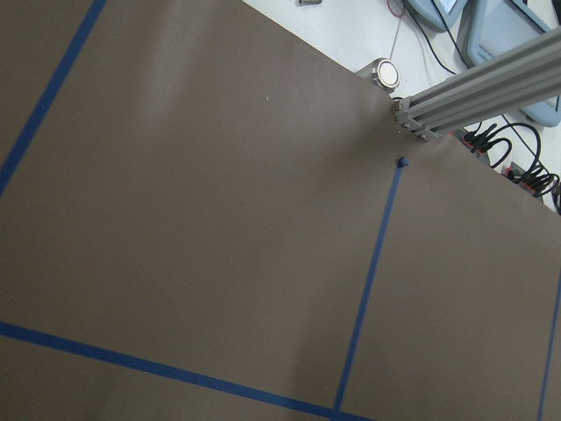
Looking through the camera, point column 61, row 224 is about 35.9 centimeters away.
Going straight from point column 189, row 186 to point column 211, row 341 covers 15.8 centimeters.
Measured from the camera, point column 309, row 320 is 46.5 centimeters away.
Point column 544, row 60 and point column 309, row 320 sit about 35.3 centimeters from each other.
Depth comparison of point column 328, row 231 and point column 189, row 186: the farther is point column 328, row 231.
